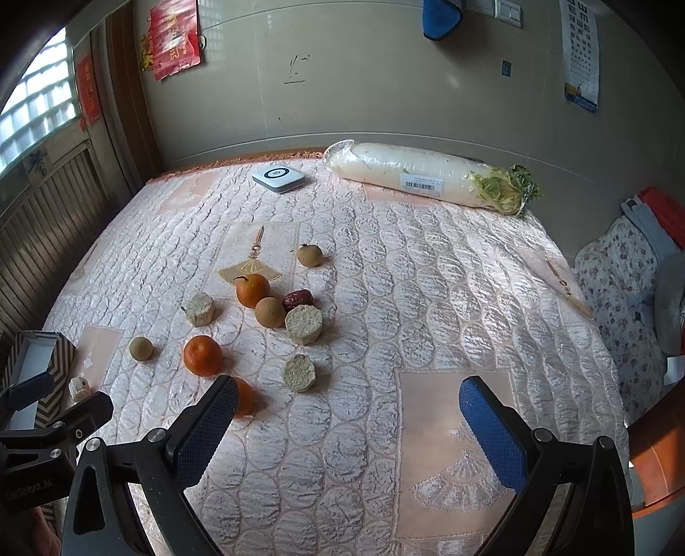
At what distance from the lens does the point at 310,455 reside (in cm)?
16.1

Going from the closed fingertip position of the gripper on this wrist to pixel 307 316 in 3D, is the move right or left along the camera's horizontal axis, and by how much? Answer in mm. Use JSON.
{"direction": "left", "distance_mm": 32}

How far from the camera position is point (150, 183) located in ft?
1.588

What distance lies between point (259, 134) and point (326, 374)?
697 millimetres

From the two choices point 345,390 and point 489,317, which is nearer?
point 345,390

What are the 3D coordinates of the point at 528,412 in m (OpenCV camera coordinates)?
(0.153, 0.091, 0.167)

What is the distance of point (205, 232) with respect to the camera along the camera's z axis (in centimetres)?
32.6

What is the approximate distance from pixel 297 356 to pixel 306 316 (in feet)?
0.121

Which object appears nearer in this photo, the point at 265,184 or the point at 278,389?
the point at 278,389

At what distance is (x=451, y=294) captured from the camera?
24.9 centimetres

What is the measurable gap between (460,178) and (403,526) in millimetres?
385

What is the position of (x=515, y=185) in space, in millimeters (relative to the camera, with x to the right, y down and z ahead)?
(242, -167, 289)

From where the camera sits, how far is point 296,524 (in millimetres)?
128

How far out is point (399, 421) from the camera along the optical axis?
17.7 centimetres

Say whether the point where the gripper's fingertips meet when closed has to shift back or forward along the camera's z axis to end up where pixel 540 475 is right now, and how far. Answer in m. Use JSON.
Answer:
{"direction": "back", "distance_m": 0.085}

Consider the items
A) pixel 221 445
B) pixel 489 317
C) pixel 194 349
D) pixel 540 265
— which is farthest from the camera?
pixel 540 265

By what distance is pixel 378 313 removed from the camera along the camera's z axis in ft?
0.776

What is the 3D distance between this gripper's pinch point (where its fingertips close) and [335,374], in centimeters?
7.5

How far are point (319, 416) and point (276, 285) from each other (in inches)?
5.46

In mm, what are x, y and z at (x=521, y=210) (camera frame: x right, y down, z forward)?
(262, -138, 309)

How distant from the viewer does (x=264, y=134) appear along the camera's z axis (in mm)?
600

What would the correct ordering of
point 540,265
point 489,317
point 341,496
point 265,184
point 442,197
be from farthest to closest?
point 265,184 → point 442,197 → point 540,265 → point 489,317 → point 341,496

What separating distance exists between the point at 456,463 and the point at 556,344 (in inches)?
6.41

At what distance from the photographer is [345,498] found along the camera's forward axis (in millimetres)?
141

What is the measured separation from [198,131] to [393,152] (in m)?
0.618

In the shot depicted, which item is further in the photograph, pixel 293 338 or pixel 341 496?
pixel 293 338

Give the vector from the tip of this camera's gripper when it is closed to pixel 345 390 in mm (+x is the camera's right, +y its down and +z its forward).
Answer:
(0, 29, 64)
